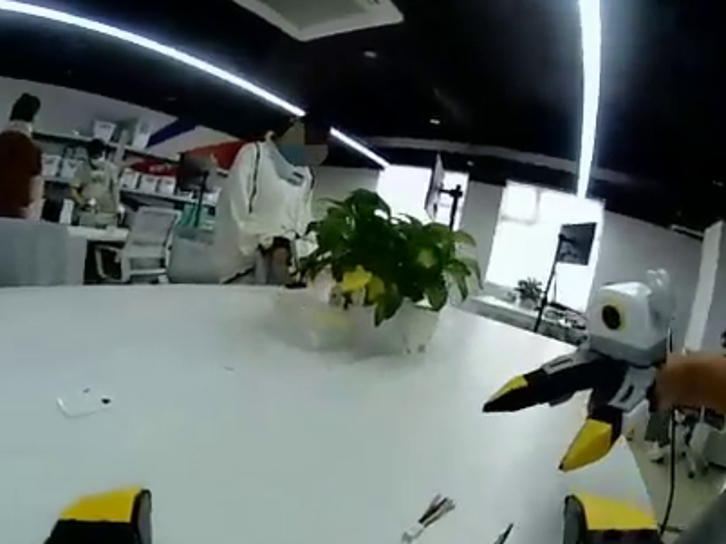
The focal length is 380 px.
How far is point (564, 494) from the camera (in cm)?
35.3
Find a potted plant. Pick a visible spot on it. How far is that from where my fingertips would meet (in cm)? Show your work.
Where the fingertips would meet: at (356, 468), depth ≈ 12.4 cm
Potted plant: at (398, 268), depth ≈ 72.7 cm
Forward = object depth - fingertip depth = 72.7 - 12.4 = 60.3 cm
Right of the fingertips ≈ 6.8 cm
Down from the fingertips ≈ -15.1 cm
Total distance = √(forward² + right² + down²) = √(60.3² + 6.8² + (-15.1)²) = 62.5 cm
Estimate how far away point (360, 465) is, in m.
0.357
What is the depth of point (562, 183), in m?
4.785
